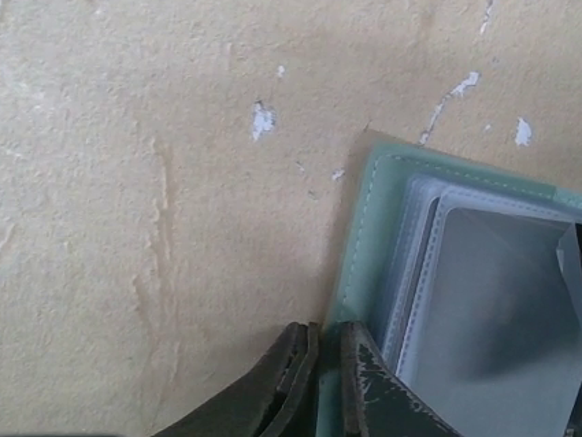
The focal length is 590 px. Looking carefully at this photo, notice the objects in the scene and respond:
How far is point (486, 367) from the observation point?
15.6 cm

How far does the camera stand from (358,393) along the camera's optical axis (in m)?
0.093

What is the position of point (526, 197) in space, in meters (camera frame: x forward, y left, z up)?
(0.155, -0.065, 0.006)

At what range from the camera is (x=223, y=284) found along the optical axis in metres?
0.147

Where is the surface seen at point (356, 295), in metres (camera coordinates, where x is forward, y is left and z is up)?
(0.153, -0.017, -0.020)

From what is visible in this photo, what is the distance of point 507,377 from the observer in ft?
0.513

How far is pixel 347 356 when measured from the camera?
4.47 inches

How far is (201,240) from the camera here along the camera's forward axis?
144 millimetres

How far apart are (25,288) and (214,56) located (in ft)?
0.220

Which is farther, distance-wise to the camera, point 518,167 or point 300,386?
point 518,167

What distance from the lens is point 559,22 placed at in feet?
0.500

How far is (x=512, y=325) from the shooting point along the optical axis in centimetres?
15.5

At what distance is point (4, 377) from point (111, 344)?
24 mm

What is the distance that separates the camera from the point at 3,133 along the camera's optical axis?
13.3 centimetres

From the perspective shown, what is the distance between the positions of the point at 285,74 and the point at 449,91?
43 mm

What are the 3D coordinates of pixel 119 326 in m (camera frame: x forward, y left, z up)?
(0.144, 0.040, -0.026)

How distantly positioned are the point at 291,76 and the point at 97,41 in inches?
1.67

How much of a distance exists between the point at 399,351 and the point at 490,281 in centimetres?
3.1

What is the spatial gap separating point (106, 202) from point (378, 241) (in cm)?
6.6

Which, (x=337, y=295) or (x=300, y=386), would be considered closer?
(x=300, y=386)
